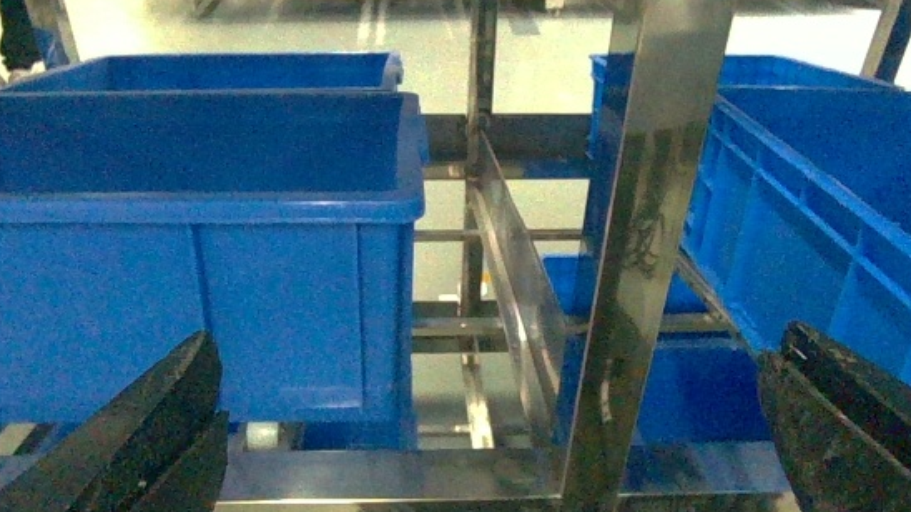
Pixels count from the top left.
[INFO] the blue box @ (x=77, y=230) distance (gripper tips): 38.3cm.
